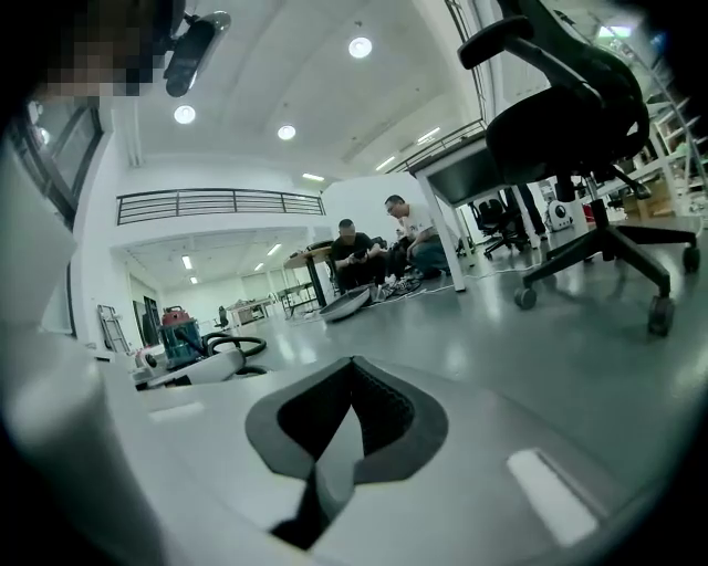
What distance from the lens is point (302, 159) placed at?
567.8 centimetres

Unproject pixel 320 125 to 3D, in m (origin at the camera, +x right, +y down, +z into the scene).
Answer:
(-1.289, -5.512, 4.684)

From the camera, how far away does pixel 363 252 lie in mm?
1558

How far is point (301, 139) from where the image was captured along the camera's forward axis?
16.551 feet

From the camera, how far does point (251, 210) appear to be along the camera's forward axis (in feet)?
13.204

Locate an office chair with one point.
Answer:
[575, 122]

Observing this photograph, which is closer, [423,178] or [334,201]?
[423,178]

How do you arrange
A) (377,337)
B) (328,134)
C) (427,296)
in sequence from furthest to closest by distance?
(328,134)
(427,296)
(377,337)

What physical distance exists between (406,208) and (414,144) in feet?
25.188

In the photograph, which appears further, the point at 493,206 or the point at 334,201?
the point at 334,201

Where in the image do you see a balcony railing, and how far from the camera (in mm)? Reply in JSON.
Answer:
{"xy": [210, 205], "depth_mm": 3221}

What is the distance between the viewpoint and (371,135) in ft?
18.741

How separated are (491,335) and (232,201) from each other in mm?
5345

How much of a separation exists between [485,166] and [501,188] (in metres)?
0.927

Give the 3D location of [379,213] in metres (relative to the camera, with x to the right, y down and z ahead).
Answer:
(0.645, -1.754, 4.326)

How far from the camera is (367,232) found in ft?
15.261

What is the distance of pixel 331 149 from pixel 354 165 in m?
1.692

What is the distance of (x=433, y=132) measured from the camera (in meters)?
5.645

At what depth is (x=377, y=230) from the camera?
14.585 feet
